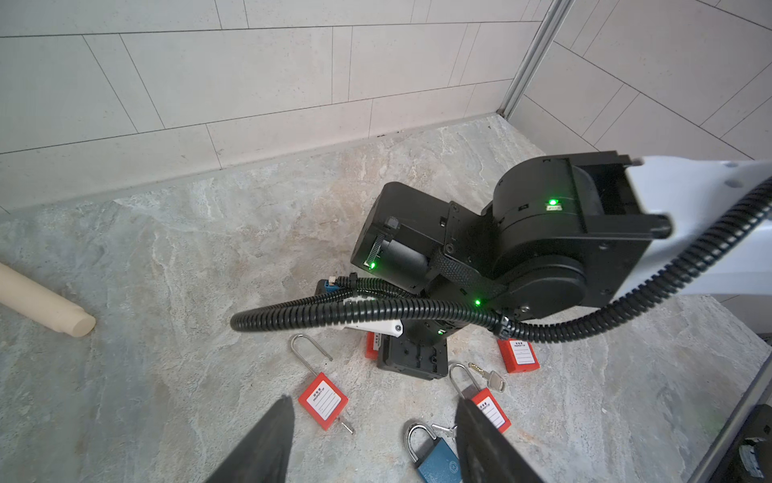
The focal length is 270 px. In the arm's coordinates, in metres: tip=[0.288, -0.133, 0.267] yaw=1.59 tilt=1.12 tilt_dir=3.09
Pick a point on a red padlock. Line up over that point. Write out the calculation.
Red padlock: pixel (483, 393)
Where the gripper would land: (336, 456)
Gap right in the image ~ 0.180 m
Gap up in the image ~ 0.059 m
Image right, in the arm's axes = (cos(yaw), sin(yaw)) = (cos(1.59), sin(1.59)) = (-0.019, 1.000)
Image up, in the arm's axes = (-sin(yaw), cos(yaw)) = (-1.000, -0.019)
Move = gap right * image right + gap up * image up = 0.180 * (-0.019, 1.000) + 0.059 * (-1.000, -0.019) = (-0.062, 0.179) m
New position = tip + move = (0.288, -0.133) + (-0.062, 0.179) = (0.226, 0.046) m
Length of the move = sqrt((-0.062)**2 + 0.179**2) = 0.189 m
Lined up to begin with (within 0.02 m)? 0.189 >= 0.02, so no
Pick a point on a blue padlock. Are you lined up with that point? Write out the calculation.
Blue padlock: pixel (438, 467)
Where the gripper would land: (336, 456)
Gap right in the image ~ 0.111 m
Gap up in the image ~ -0.010 m
Image right, in the arm's axes = (cos(yaw), sin(yaw)) = (cos(1.59), sin(1.59)) = (-0.019, 1.000)
Image up, in the arm's axes = (-sin(yaw), cos(yaw)) = (-1.000, -0.019)
Move = gap right * image right + gap up * image up = 0.111 * (-0.019, 1.000) + (-0.010) * (-1.000, -0.019) = (0.008, 0.111) m
New position = tip + move = (0.288, -0.133) + (0.008, 0.111) = (0.296, -0.022) m
Length of the move = sqrt(0.008**2 + 0.111**2) = 0.111 m
Lined up (within 0.02 m)? 0.111 >= 0.02, so no
